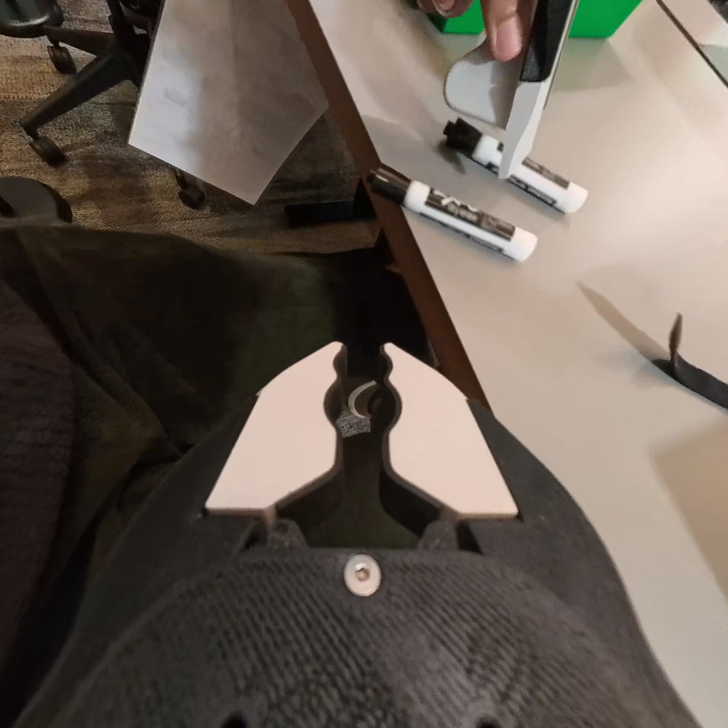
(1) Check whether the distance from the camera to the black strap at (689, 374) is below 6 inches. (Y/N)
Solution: N
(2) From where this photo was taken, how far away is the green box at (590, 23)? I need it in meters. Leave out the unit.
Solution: 0.349
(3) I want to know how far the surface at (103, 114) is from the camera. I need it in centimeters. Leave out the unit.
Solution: 98.4
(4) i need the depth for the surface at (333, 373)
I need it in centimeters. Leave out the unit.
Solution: 10.7
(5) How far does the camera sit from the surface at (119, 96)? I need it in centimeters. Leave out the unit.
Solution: 101.9
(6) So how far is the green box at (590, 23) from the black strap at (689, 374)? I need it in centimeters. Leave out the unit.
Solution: 41.6
